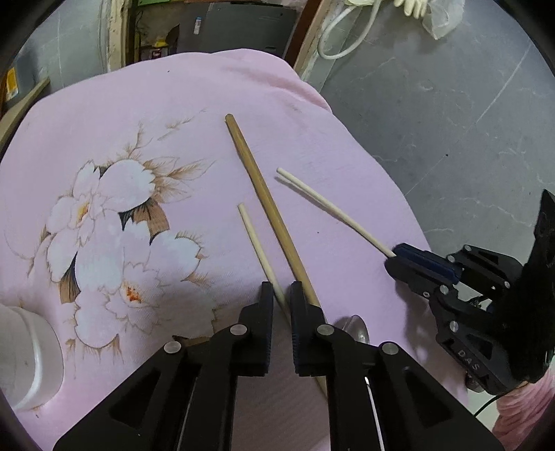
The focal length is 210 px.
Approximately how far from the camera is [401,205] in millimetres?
192

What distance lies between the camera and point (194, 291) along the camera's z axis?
10.7 cm

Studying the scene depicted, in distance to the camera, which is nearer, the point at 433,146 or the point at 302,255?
the point at 302,255

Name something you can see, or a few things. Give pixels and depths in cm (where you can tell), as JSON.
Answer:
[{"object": "pale chopstick", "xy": [258, 250], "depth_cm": 12.9}, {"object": "pink cloth", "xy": [194, 97], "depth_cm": 18.7}, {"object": "white container", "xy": [29, 357]}, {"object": "brown wooden stick", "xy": [267, 205], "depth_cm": 14.4}]

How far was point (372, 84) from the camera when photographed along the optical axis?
589 millimetres

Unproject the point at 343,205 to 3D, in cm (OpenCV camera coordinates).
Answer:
(5.3, -2.3, 16.6)

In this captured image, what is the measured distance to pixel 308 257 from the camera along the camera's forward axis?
13.6 cm

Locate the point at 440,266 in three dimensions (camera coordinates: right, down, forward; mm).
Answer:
(118, 24, 122)

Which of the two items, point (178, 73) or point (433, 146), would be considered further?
point (433, 146)

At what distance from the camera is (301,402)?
92 mm

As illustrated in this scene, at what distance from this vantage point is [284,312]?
117 mm

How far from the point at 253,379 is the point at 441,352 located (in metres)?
0.167

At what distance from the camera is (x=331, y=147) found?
0.199 meters

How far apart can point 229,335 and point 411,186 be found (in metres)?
0.771

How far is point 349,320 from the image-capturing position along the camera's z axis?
4.61 inches

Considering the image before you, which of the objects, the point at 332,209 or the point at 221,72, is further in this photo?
the point at 221,72

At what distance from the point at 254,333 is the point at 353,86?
91.3 cm

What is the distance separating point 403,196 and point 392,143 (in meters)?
0.589
